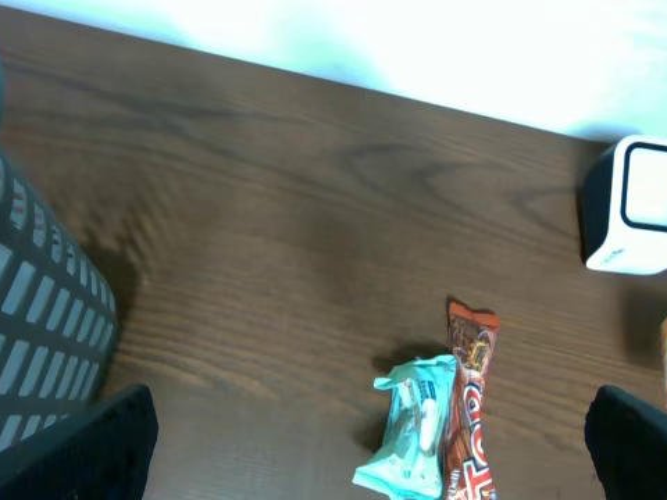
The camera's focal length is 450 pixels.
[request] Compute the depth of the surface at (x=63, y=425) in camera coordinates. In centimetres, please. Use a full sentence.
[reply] The range from the camera to the surface at (x=63, y=425) is 7.8cm.
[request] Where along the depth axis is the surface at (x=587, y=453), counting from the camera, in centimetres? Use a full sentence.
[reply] Looking through the camera, the surface at (x=587, y=453) is about 39.1cm away.
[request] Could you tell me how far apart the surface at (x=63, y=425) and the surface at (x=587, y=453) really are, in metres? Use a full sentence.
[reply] The real-world distance between the surface at (x=63, y=425) and the surface at (x=587, y=453) is approximately 0.446m.
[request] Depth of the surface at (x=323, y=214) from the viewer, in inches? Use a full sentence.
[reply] The distance from the camera to the surface at (x=323, y=214) is 18.3in.
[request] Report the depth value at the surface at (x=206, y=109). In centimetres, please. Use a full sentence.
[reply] The distance between the lens and the surface at (x=206, y=109) is 50.5cm.
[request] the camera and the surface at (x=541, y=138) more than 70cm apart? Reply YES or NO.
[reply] NO
